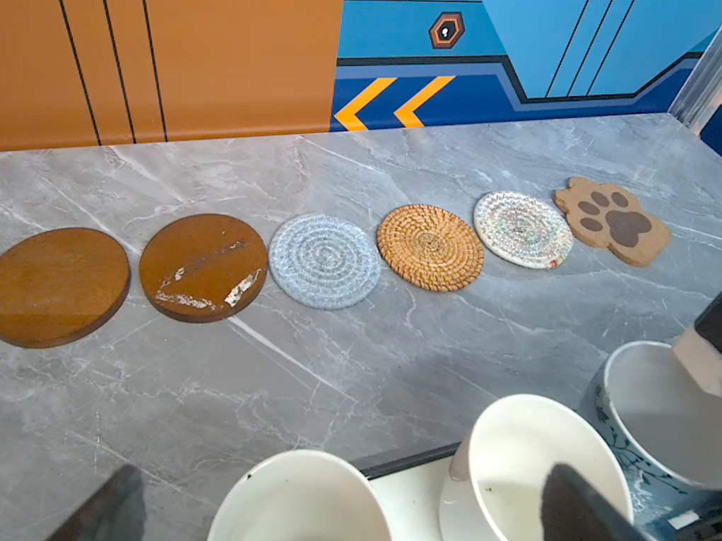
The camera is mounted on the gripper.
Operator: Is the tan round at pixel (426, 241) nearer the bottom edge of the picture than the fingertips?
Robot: No.
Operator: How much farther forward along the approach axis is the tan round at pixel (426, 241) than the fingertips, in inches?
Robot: About 14.1 in along the axis.
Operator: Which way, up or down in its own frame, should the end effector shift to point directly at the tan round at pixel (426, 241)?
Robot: For pointing at the tan round at pixel (426, 241), the required vertical shift in the tool frame is down.
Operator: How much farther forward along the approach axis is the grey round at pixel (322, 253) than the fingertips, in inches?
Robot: About 12.9 in along the axis.
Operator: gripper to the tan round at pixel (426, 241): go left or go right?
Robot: I'm going with right.
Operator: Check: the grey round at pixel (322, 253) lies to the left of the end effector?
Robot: Yes.
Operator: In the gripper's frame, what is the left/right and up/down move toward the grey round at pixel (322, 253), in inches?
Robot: Shift 0.7 in to the left and 5.4 in down.
